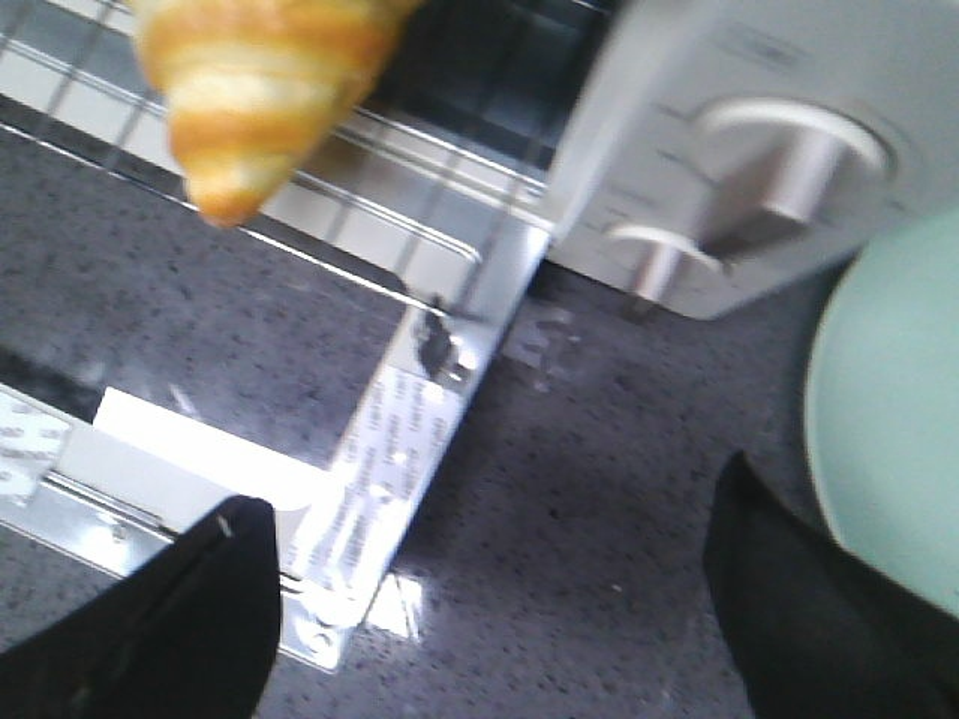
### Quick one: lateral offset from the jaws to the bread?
Should be 2.3 inches left.

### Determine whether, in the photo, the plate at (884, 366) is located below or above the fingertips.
The plate at (884, 366) appears above the fingertips in the photo.

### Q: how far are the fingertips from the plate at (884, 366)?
The gap is 9.4 inches.

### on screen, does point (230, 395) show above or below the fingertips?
In the picture, point (230, 395) is above the fingertips.

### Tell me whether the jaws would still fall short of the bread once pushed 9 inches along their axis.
no

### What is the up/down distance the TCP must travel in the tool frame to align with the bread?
Go 2.6 inches up.

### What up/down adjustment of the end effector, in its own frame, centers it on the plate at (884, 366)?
You'd move 1.6 inches down.

